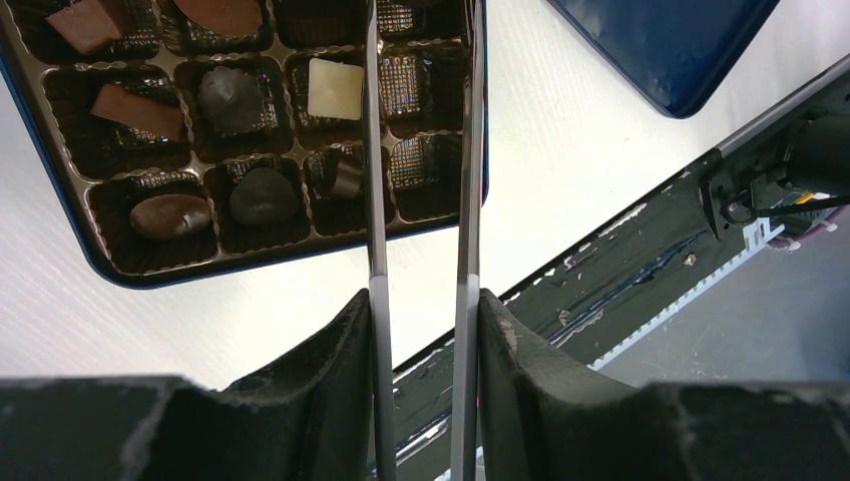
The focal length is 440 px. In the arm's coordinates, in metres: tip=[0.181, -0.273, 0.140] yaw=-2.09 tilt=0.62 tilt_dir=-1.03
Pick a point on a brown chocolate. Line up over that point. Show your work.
Brown chocolate: pixel (122, 107)
Where the gripper would land: (426, 296)
Offset right in the image ~ -0.104 m
Offset up in the image ~ 0.061 m
Image right, in the arm's axes = (cos(yaw), sin(yaw)) = (cos(-2.09), sin(-2.09)) = (-0.496, -0.868)
Image up, in the arm's axes = (-sin(yaw), cos(yaw)) = (0.868, -0.496)
Move = offset right * image right + offset up * image up = -0.104 * (-0.496, -0.868) + 0.061 * (0.868, -0.496) = (0.105, 0.060) m
New position = tip + move = (0.181, -0.273) + (0.105, 0.060) = (0.286, -0.213) m
Length of the move = sqrt(0.105**2 + 0.060**2) = 0.121 m
Lined up before the move (within 0.02 m)? 0.121 >= 0.02, so no
